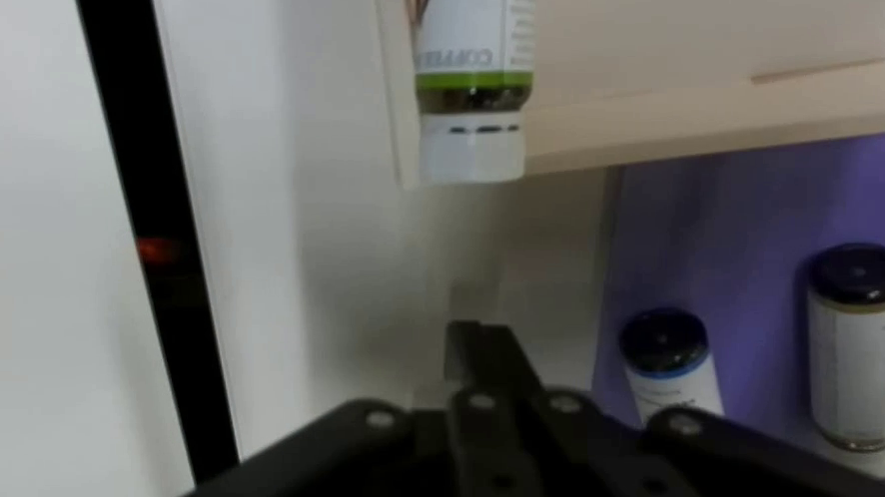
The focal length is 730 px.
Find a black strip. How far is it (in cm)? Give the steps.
Location: (168, 255)
Edges: (127, 206), (187, 192)
Span in pixels = √((187 - 127)² + (206 - 192)²) = 62 px
Real span ≈ 1.8 cm
Distance = focal length · real span / span in pixels = 730 · 1.8 / 62 = 21.2 cm
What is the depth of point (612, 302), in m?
0.216
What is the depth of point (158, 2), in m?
0.174
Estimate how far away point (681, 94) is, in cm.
17.9
